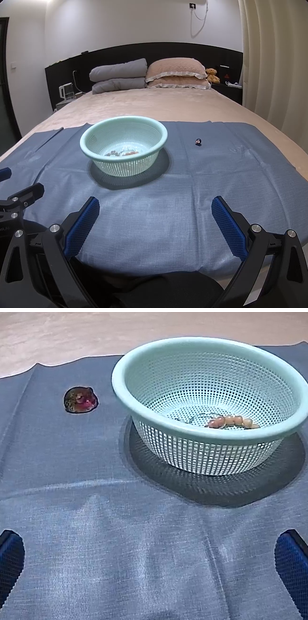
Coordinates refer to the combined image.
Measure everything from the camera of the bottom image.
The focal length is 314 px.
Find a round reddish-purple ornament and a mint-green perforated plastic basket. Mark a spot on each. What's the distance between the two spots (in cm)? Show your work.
Round reddish-purple ornament: pixel (80, 400), depth: about 39.8 cm
Mint-green perforated plastic basket: pixel (213, 369), depth: about 37.6 cm
Gap in the image plane: about 17.2 cm
Depth gap = 39.8 - 37.6 = 2.2 cm
Distance = sqrt(gap in the image plane^2 + depth gap^2) = sqrt(17.2^2 + 2.2^2) = 17.3 cm
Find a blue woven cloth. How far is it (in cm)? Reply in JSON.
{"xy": [98, 521], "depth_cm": 26.0}
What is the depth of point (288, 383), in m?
0.30
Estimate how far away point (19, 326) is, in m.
0.80
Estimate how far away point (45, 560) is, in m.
0.23
